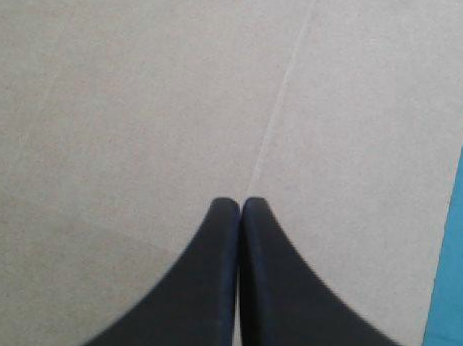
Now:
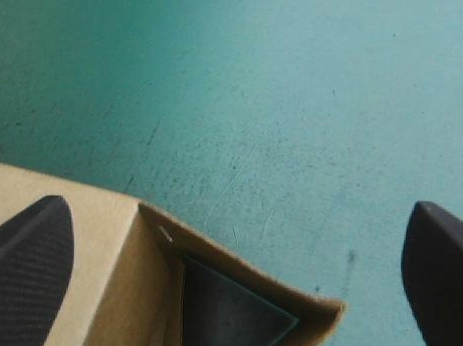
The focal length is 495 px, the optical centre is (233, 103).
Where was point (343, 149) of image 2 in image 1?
out of view
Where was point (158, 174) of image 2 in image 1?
out of view
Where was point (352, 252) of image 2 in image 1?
out of view
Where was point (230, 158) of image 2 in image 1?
out of view
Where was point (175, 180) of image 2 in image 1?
out of view
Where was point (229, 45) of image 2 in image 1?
out of view
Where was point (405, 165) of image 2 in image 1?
out of view
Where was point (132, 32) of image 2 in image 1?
out of view
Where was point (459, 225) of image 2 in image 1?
on the gripper
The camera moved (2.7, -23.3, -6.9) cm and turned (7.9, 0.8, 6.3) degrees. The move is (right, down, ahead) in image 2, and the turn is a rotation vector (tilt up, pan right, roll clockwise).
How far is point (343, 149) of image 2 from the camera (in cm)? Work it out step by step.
Same point in image 1: out of view, so can't triangulate
Depth by eye ≈ 43.2 cm
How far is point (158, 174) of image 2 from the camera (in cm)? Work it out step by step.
Same point in image 1: out of view, so can't triangulate
Depth by eye ≈ 42.4 cm
